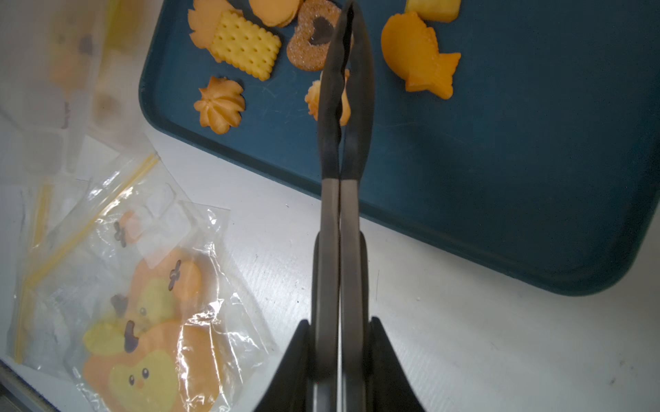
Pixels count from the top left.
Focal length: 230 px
How far is the point at 167,252 located from the point at 242,190?
A) 8.9 centimeters B) 19.4 centimeters
=> A) 8.9 centimeters
How far is the point at 299,34 located from the point at 228,70?
A) 6.9 centimeters B) 4.7 centimeters
=> A) 6.9 centimeters
How far is the point at 243,352 located from the point at 150,325?
A) 23.6 centimeters B) 39.5 centimeters C) 8.5 centimeters D) 14.1 centimeters
=> C) 8.5 centimeters
Depth check: which is nearer the camera, the point at 299,34 or the point at 167,252?
A) the point at 299,34 B) the point at 167,252
=> A) the point at 299,34
What's the depth of the point at 195,344 in this frame?
A) 19.1 centimeters B) 28.6 centimeters
=> A) 19.1 centimeters
Checking: how far is the point at 243,352 from my camera right now?
A) 19.3 centimeters B) 55.8 centimeters C) 11.3 centimeters D) 32.8 centimeters
=> A) 19.3 centimeters
distance camera the point at 242,190
A) 40.8 centimeters B) 4.5 centimeters C) 19.6 centimeters D) 9.4 centimeters
=> C) 19.6 centimeters
